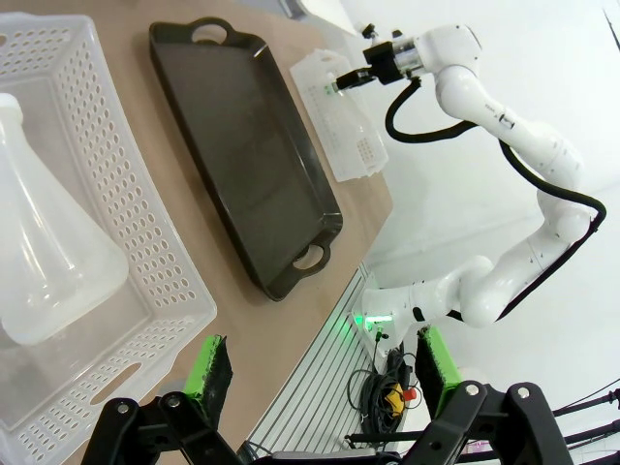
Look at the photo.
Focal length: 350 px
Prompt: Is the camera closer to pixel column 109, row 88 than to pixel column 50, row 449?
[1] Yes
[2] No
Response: 2

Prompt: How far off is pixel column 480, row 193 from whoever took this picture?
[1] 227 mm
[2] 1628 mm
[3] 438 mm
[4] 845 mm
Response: 2

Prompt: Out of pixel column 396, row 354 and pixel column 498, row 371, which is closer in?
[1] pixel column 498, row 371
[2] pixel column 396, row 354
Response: 2

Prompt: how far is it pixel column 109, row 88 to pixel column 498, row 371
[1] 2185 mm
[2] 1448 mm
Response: 1

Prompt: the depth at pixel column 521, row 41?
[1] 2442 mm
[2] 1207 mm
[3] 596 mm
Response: 2

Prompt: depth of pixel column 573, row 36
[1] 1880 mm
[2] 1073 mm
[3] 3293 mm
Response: 2

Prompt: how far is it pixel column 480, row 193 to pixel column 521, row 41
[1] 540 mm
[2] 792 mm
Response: 2

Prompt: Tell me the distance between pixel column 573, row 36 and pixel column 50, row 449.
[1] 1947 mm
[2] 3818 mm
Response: 1

